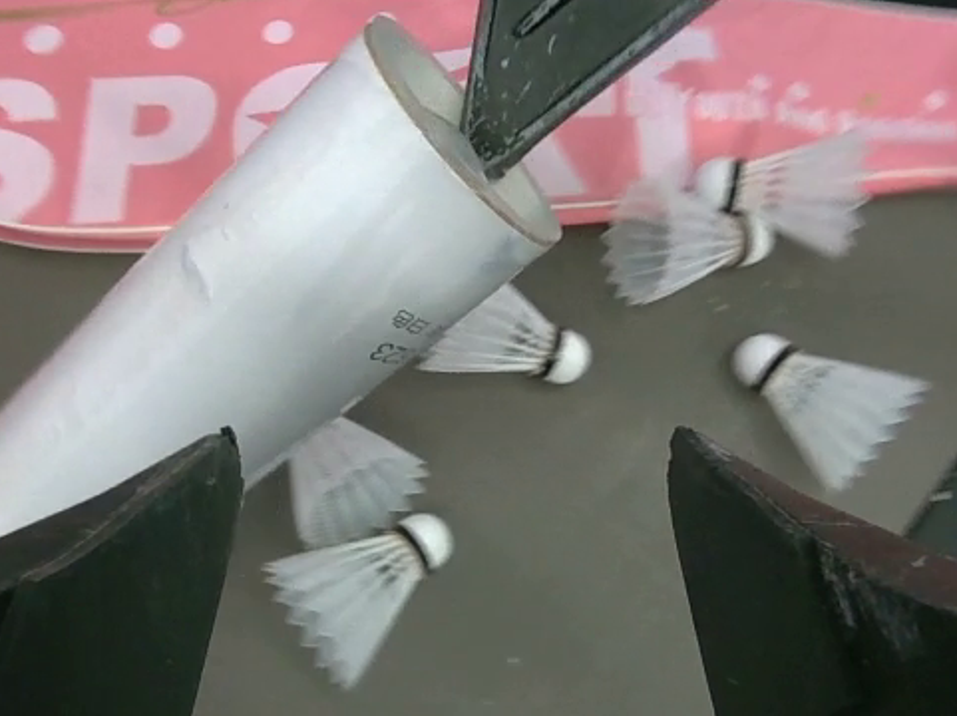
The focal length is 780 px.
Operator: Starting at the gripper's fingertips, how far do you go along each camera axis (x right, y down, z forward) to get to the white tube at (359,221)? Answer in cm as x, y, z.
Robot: (-1.8, -4.6, 0.7)
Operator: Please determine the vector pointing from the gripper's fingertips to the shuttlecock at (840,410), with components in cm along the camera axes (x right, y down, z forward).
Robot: (18.3, 0.7, 21.0)
